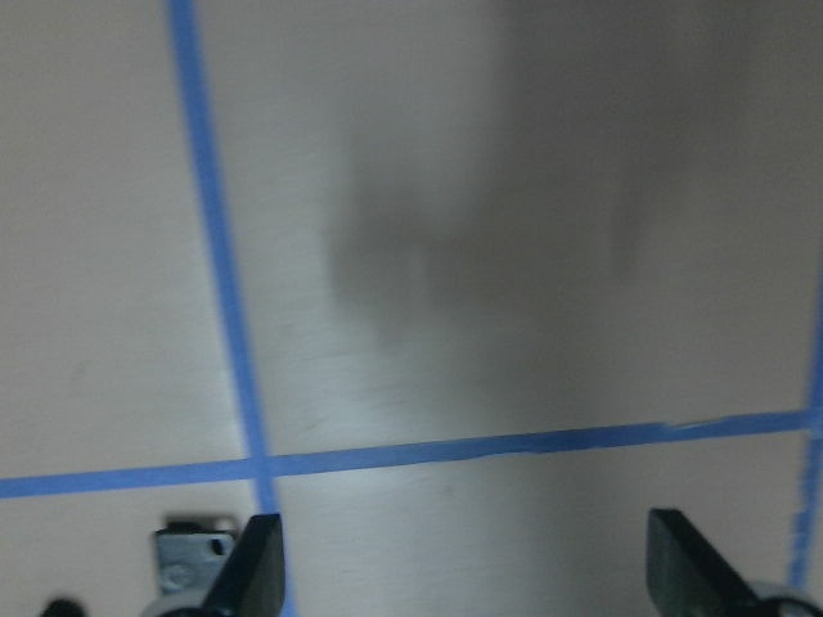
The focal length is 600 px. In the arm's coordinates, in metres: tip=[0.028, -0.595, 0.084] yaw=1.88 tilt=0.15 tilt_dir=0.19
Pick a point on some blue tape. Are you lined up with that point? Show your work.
Blue tape: at (229, 282)
Where the gripper would land: (449, 390)
Error right in the image: about -0.087 m
Error up in the image: about 0.049 m
Image right, in the arm's axes = (cos(yaw), sin(yaw)) = (cos(1.88), sin(1.88)) = (-0.304, 0.953)
Image up, in the arm's axes = (-sin(yaw), cos(yaw)) = (-0.953, -0.304)
Move = error right * image right + error up * image up = -0.087 * (-0.304, 0.953) + 0.049 * (-0.953, -0.304) = (-0.020, -0.098) m
Goal = tip + move = (0.028, -0.595) + (-0.020, -0.098) = (0.008, -0.693) m
Distance to move = sqrt((-0.020)^2 + (-0.098)^2) = 0.100 m
Lined up (within 0.02 m)? 0.100 >= 0.02, so no
